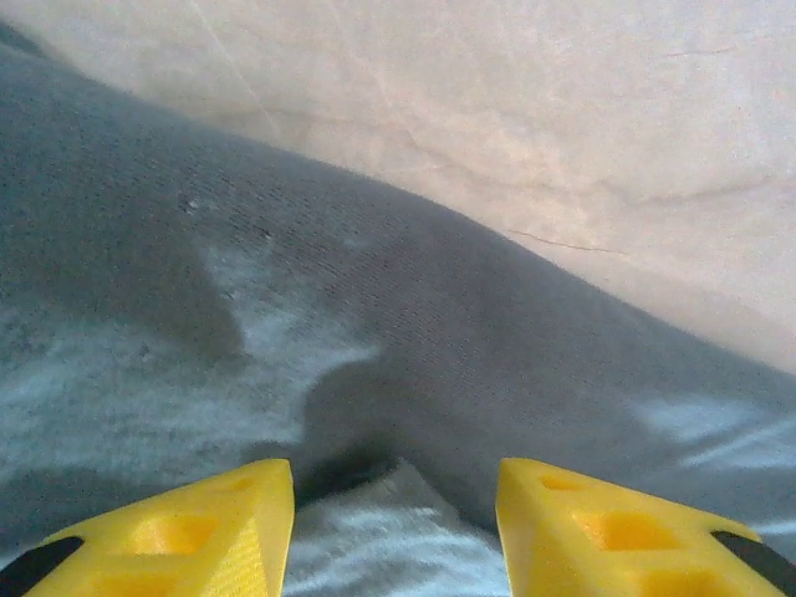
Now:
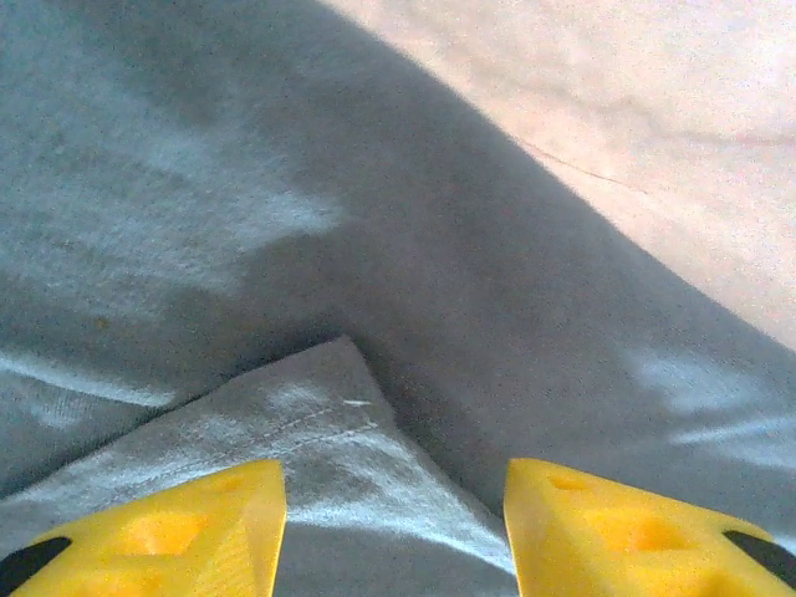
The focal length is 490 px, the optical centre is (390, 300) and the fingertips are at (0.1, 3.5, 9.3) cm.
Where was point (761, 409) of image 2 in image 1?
[755, 424]
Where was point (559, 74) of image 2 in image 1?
[541, 171]
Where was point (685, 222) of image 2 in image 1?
[662, 271]
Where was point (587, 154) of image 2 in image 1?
[574, 232]
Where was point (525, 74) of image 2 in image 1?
[513, 176]
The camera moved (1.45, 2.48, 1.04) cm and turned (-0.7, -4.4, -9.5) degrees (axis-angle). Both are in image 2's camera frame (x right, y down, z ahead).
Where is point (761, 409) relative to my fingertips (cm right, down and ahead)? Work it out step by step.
Same point in image 1: (755, 424)
Lens distortion: small
Without the rotation = (755, 424) rotated by (0.7, 4.4, 9.5) degrees = (788, 490)
Disparity in y = 490 - 409 = 81 px
Pixels from centre = 490 - 300 = 190 px
Depth = (focal length * move down - pixels from centre * move ahead) / disparity = (490 * 2.48 - 190 * 1.04) / 81 = (1215.2 - 197.6) / 81 = 1017.6 / 81 = 12.6 cm
Right of the camera: about 9.7 cm
Down from the camera: about 2.9 cm
From the fingertips = (right, down, depth) - fingertips = (9.7, 2.9, 12.6) - (0.1, 3.5, 9.3) = (9.6, -0.6, 3.3) cm
Between the fingers? no
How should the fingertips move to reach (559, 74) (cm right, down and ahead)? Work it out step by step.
Same point in image 1: (541, 171)
Lens distortion: small
Without the rotation = (541, 171) rotated by (0.7, 4.4, 9.5) degrees = (604, 192)
Disparity in y = 192 - 74 = 118 px
Pixels from centre = 192 - 300 = -108 px
Depth = (focal length * move down - pixels from centre * move ahead) / disparity = (490 * 2.48 - (-108) * 1.04) / 118 = (1215.2 - (-112.32)) / 118 = 1327.52 / 118 = 11.3 cm
Right of the camera = (x - centre x) * depth / focal length = (559 - 390) * 11.3 / 490 = 3.9 cm
Down from the camera = (y - centre y) * depth / focal length = (74 - 300) * 11.3 / 490 = -5.2 cm
From the fingertips = (right, down, depth) - fingertips = (3.9, -5.2, 11.3) - (0.1, 3.5, 9.3) = (3.8, -8.7, 2.0) cm
Between the fingers? no
